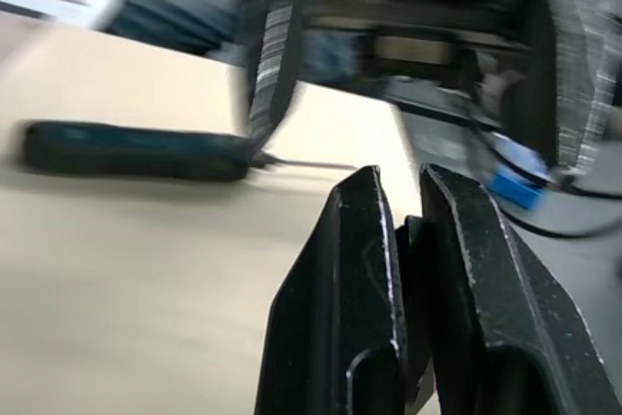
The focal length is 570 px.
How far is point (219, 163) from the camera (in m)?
0.430
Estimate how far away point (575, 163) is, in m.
0.115
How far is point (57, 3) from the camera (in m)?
0.970
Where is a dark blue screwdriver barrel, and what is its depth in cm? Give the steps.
Pixel: (205, 160)
Endpoints: (22, 145), (250, 161)
Apparent size = sqrt((250 - 22)^2 + (161 - 145)^2) = 229 px
True size ≈ 15.8 cm
Distance from the camera = focal length * true size / apparent size = 570 * 15.8 / 229 = 39.3 cm
